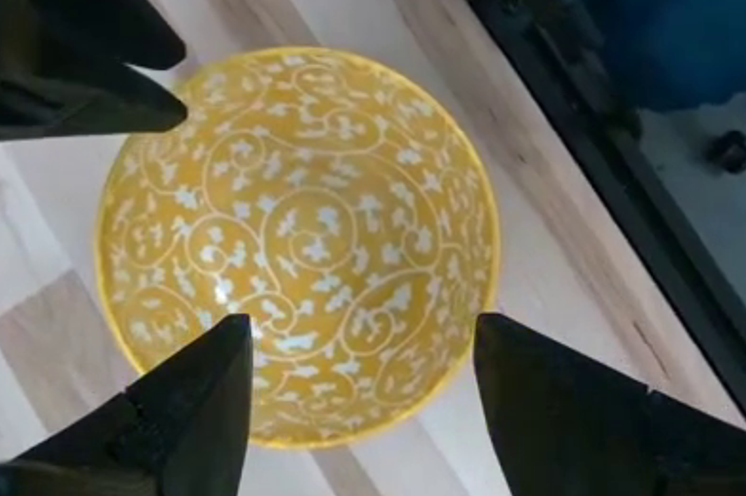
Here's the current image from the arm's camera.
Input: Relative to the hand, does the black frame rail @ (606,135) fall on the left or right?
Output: Right.
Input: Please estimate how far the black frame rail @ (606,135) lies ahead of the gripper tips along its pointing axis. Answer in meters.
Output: About 0.126 meters.
